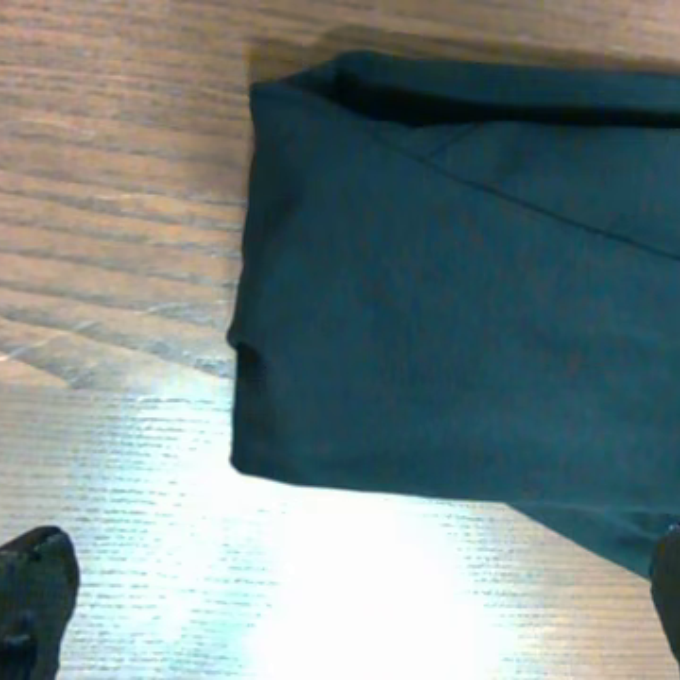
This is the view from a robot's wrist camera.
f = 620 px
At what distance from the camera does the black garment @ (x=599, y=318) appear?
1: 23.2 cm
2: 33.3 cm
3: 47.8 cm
1
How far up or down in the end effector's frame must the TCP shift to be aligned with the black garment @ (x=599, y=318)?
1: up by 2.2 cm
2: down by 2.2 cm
2
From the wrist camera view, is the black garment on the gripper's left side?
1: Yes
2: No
2
